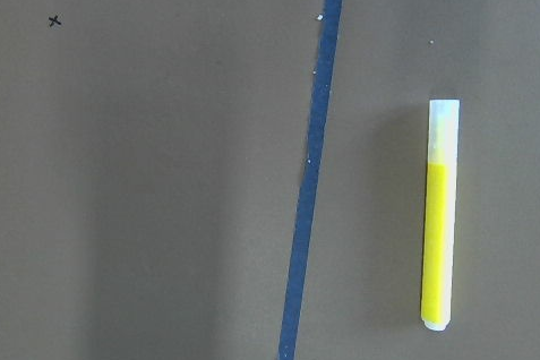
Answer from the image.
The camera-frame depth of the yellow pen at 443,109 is 11.4 in.
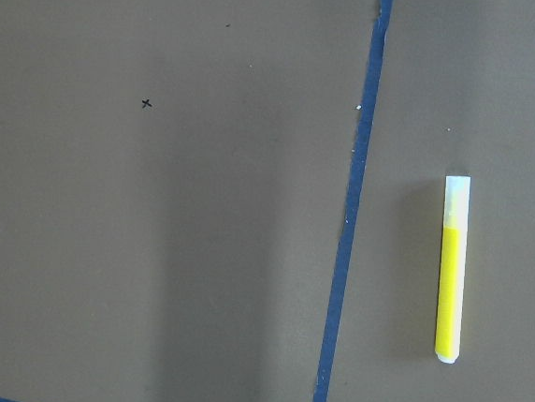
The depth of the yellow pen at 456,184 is 11.7 in.
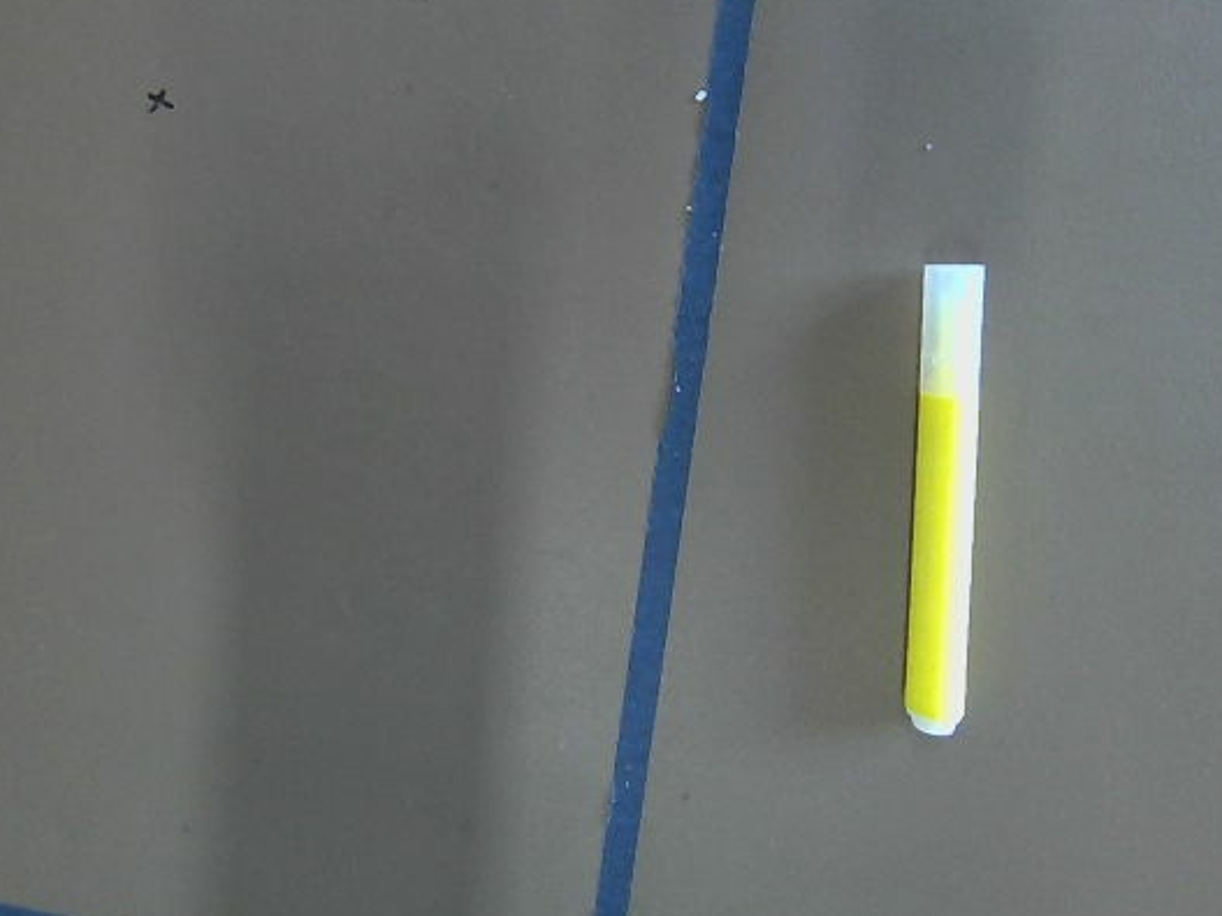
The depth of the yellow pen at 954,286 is 11.5 in.
